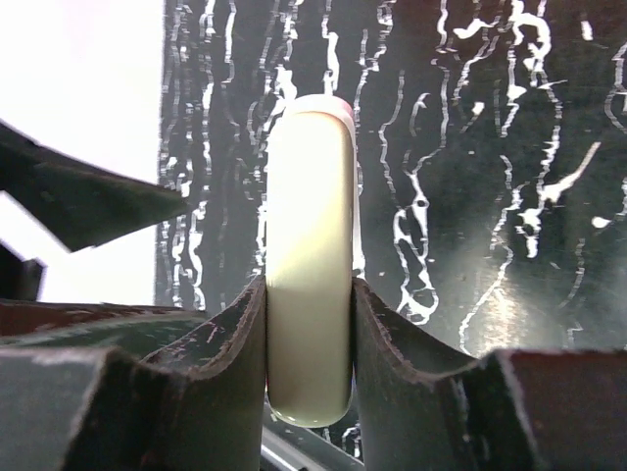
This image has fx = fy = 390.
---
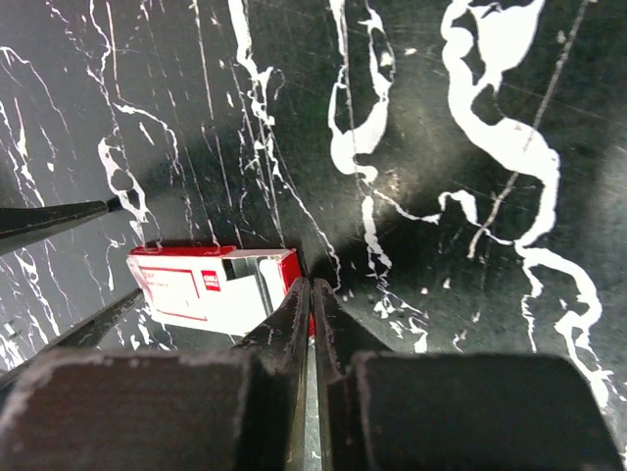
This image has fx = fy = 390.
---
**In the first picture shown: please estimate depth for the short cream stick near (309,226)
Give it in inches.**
about 4.8 in

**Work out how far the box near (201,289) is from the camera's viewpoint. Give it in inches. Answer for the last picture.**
about 6.7 in

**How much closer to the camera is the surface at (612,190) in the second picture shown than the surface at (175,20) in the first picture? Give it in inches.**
14.4 in

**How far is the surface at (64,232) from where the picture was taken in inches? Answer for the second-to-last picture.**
about 8.6 in

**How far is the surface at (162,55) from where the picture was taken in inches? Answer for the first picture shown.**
about 19.1 in

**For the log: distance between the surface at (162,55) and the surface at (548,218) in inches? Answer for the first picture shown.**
about 19.0 in

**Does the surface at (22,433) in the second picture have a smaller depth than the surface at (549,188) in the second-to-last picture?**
yes

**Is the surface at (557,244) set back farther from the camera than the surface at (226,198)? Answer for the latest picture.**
no

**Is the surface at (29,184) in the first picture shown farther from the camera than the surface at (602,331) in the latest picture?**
yes

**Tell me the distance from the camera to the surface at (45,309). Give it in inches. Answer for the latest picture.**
about 11.8 in

